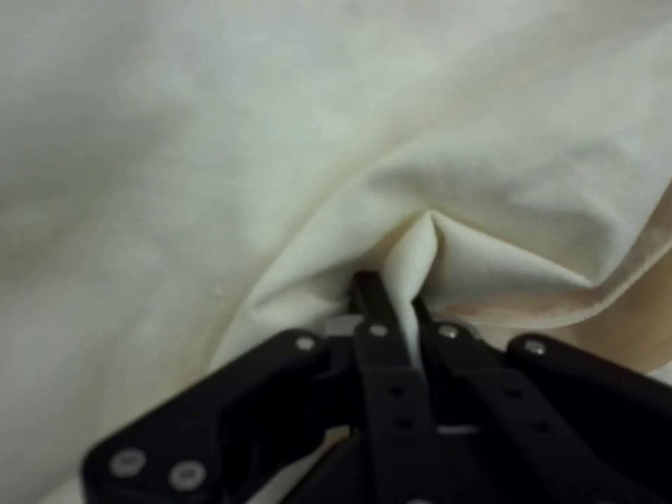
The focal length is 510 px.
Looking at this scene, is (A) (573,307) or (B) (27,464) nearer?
(B) (27,464)

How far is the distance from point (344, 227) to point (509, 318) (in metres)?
0.07

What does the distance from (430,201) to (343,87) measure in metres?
0.05

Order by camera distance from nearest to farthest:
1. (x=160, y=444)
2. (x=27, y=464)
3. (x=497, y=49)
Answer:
(x=160, y=444), (x=27, y=464), (x=497, y=49)

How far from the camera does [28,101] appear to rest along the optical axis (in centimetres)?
15.6

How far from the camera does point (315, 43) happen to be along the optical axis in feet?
0.59

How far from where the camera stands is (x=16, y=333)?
16.2 cm

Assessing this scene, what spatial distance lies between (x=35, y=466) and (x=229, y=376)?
4.17 inches

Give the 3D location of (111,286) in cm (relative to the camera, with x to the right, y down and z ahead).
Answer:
(-7.5, 1.2, 16.7)

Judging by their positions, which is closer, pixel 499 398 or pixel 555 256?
pixel 499 398

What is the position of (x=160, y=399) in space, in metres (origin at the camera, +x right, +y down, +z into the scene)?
(-0.057, 0.048, 0.164)

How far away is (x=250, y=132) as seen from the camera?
0.17m

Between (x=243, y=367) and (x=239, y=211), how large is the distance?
7.5 centimetres

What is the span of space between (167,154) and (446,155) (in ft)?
0.30

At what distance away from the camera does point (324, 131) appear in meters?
0.18

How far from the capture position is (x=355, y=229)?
6.22 inches

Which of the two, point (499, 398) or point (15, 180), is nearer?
point (499, 398)

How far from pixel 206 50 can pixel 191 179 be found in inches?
1.73

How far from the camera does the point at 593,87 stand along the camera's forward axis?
0.17 m

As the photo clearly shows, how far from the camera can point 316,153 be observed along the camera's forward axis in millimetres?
179

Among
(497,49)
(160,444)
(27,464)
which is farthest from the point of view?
(497,49)

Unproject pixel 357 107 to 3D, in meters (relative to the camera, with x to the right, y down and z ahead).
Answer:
(0.007, -0.051, 0.183)

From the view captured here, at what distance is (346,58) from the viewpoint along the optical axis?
183 mm
